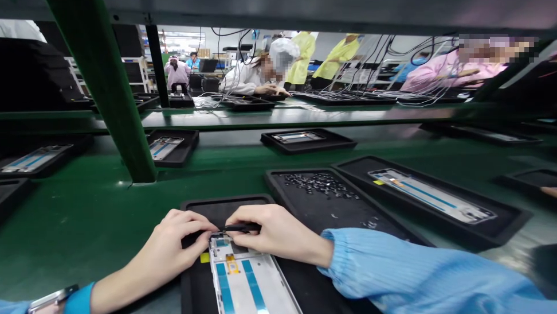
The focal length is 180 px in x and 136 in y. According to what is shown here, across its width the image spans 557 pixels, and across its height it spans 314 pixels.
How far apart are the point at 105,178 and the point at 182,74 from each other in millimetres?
4277

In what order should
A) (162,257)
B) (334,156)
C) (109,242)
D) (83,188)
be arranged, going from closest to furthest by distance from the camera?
(162,257) → (109,242) → (83,188) → (334,156)

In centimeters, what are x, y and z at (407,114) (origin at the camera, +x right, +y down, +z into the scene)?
(78.6, -36.7, 155.5)

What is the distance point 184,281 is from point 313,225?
0.199 metres

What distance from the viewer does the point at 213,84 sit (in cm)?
296.2

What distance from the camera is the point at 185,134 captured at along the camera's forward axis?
536 mm

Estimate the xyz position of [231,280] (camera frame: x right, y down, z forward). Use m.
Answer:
(-0.048, 0.177, 0.187)

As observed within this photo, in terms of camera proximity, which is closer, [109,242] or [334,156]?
[109,242]

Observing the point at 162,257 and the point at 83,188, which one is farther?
the point at 83,188

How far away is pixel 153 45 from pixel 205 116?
43.1 centimetres

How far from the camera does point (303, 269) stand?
0.230 m

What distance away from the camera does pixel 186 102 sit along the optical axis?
0.869 m

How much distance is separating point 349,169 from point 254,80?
1185 millimetres

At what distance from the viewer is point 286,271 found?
0.223 metres

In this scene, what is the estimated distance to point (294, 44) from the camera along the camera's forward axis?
1167mm

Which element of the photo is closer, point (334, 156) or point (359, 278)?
point (359, 278)

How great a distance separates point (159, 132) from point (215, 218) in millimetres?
458

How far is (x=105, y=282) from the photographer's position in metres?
0.124

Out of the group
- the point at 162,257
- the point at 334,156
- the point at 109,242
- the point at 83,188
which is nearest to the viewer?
the point at 162,257

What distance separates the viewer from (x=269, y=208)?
0.728ft

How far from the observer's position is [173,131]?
0.537 meters

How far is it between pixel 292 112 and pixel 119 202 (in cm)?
406.5

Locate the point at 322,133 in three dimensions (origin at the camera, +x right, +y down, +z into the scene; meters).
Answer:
(0.143, -0.110, 0.736)
